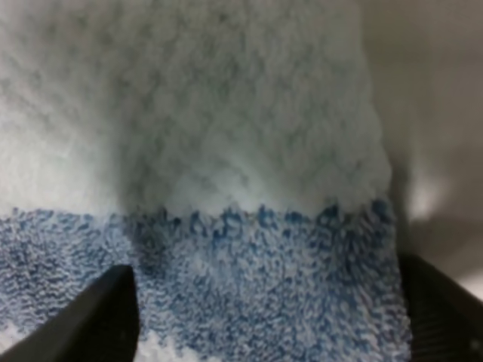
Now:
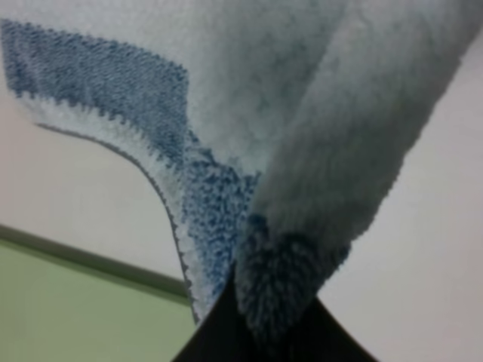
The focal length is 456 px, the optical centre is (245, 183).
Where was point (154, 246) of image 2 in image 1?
out of view
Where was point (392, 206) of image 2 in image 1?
out of view
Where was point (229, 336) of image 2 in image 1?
on the gripper
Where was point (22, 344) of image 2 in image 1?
out of view
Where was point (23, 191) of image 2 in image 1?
out of view
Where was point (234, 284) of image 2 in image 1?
on the gripper
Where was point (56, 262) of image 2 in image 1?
out of view
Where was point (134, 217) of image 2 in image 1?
out of view
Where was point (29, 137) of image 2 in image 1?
out of view
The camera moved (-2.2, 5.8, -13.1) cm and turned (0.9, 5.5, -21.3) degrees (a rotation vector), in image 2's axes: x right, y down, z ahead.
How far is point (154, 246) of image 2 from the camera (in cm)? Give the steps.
Same point in image 1: out of view, so can't triangulate
Depth by eye ≈ 33.8 cm
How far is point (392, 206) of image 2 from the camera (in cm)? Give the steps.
Same point in image 1: out of view, so can't triangulate
Depth by eye ≈ 25.5 cm
